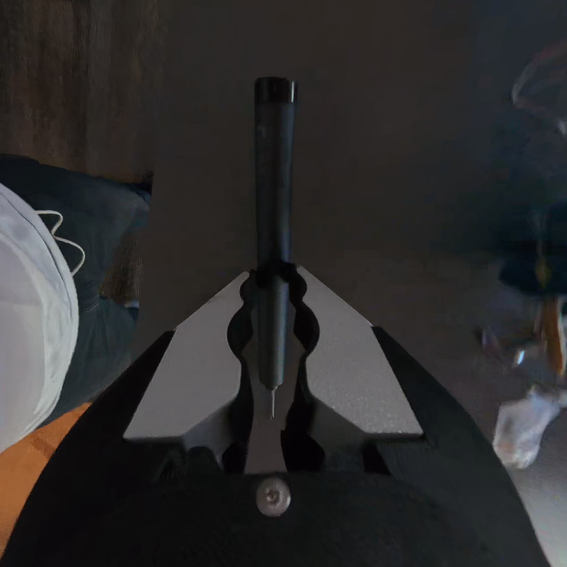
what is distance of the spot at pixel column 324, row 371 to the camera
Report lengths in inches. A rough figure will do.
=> 3 in, roughly.
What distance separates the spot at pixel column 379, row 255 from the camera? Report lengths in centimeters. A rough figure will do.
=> 18 cm from the camera.
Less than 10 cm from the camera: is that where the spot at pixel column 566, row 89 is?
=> No.
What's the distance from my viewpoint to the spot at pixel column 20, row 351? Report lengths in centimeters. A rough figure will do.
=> 26 cm from the camera.
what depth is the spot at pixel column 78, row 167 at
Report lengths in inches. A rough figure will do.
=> Somewhere near 41 in.
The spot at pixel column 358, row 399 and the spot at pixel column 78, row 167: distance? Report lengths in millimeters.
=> It comes to 1291 mm.
